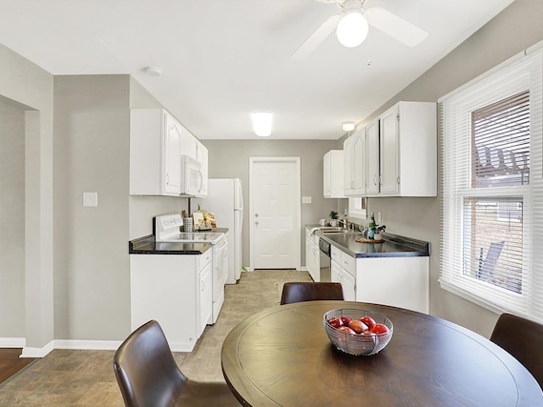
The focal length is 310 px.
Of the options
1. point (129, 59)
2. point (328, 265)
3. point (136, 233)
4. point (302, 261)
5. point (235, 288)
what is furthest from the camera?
point (302, 261)

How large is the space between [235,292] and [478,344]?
11.6 feet

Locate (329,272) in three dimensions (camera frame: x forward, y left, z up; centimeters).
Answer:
(353, -67, -79)

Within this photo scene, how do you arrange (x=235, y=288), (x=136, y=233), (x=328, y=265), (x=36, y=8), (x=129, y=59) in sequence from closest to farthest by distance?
(x=36, y=8)
(x=129, y=59)
(x=136, y=233)
(x=328, y=265)
(x=235, y=288)

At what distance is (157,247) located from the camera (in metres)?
2.83

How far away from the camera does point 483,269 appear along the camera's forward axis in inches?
81.9

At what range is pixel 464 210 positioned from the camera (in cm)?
228

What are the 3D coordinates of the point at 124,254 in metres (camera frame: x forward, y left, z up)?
(2.67, 1.30, -0.45)

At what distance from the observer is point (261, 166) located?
5732 mm

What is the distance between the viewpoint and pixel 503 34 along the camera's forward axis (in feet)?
6.07

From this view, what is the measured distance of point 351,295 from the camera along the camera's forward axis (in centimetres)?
264

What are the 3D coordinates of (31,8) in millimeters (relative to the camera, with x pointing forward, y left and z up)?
(1762, 1407, 1143)

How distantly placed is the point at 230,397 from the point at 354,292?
5.22ft

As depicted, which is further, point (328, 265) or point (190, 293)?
point (328, 265)

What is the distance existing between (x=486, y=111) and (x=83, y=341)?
365 centimetres

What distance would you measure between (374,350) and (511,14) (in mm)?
2031

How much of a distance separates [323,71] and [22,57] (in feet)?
7.83

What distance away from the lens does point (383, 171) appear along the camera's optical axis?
2.86 m

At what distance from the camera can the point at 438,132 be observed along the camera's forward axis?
2517mm

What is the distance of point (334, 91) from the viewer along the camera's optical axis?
10.4ft

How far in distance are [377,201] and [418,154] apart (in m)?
1.39

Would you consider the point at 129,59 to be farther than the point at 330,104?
No
